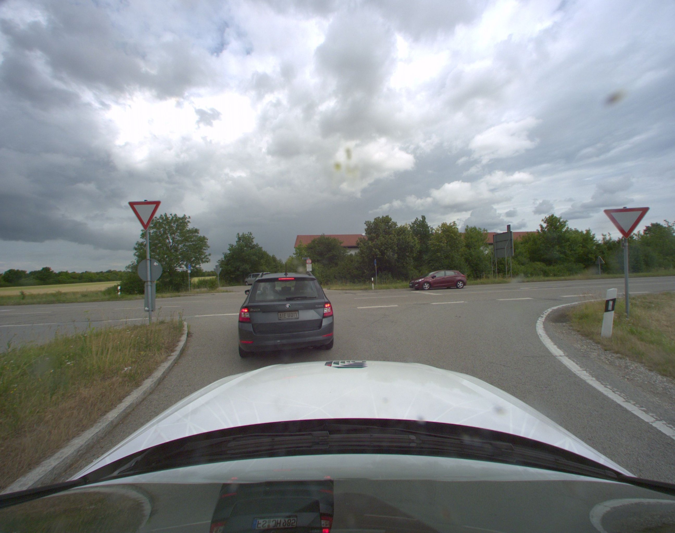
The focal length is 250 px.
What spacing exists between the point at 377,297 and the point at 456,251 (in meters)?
23.1

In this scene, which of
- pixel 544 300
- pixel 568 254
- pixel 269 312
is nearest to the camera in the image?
pixel 269 312

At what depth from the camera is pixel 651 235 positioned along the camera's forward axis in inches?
1458

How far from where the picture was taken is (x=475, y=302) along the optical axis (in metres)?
10.0

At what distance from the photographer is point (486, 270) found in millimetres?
30107

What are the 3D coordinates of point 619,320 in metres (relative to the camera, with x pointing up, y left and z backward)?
(-1.11, -5.65, -5.14)

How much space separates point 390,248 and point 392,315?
21.5m

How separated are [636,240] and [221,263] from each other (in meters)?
68.9

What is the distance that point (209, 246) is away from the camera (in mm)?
30074

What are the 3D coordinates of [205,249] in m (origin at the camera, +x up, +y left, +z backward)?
(1.83, 16.23, -30.04)

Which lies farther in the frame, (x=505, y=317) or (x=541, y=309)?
(x=541, y=309)

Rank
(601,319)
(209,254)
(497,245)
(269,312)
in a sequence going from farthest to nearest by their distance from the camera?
(209,254)
(497,245)
(601,319)
(269,312)

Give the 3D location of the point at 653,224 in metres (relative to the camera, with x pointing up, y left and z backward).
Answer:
(6.87, -53.07, -43.02)

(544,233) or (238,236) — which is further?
(238,236)

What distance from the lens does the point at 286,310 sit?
396cm

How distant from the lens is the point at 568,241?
3373 centimetres

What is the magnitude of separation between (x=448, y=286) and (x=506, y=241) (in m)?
11.0

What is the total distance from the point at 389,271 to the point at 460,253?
9.29 m

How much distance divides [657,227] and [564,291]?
51616mm

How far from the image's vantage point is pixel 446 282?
18547 mm

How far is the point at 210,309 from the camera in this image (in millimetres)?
11247

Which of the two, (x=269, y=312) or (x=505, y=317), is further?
(x=505, y=317)

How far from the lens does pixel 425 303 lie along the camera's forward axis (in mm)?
10088
